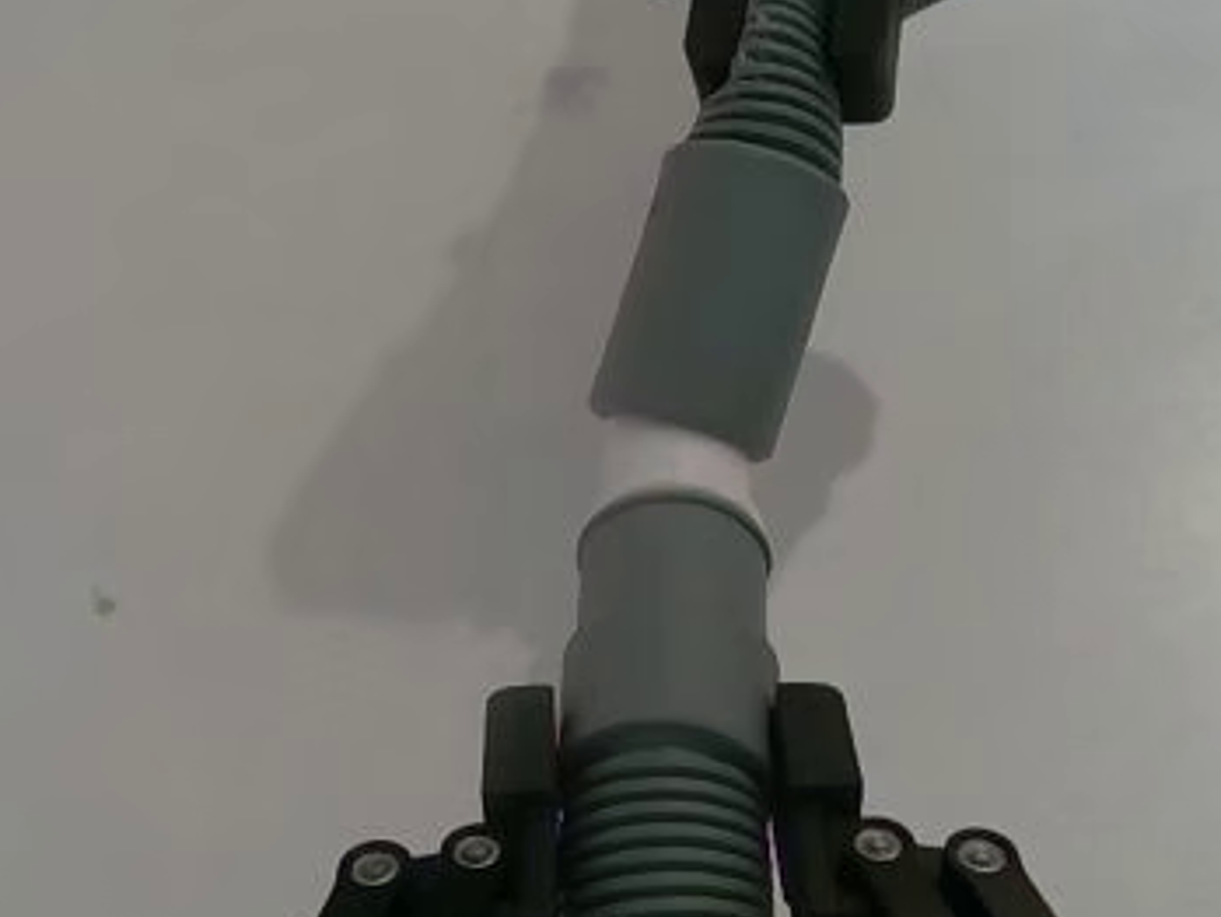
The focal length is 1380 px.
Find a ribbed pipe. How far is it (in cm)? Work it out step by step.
Position in the image: (669, 894)
Endpoints: (566, 887), (768, 877)
Span in pixels = √((768 − 566)² + (887 − 877)²) = 202 px
Real span ≈ 2.3 cm
Distance from the camera = focal length × real span ÷ span in pixels = 1380 × 2.3 ÷ 202 = 15.7 cm
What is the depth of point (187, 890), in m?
0.295
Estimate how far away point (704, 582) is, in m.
0.172
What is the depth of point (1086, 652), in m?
0.282
